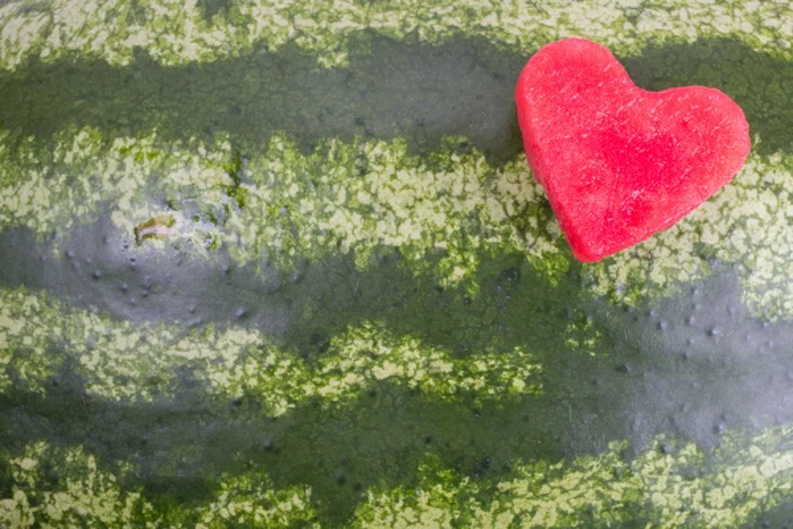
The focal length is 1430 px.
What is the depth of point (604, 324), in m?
0.351
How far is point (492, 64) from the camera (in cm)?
35.3
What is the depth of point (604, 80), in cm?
33.1
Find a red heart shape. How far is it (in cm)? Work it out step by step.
Pixel: (621, 147)
Endpoints: (516, 97), (719, 187)
Apparent size = √((719 - 516)² + (187 - 97)²) = 222 px
Real size ≈ 5.1 cm
Distance = focal length · real size / apparent size = 1430 · 5.1 / 222 = 32.9 cm
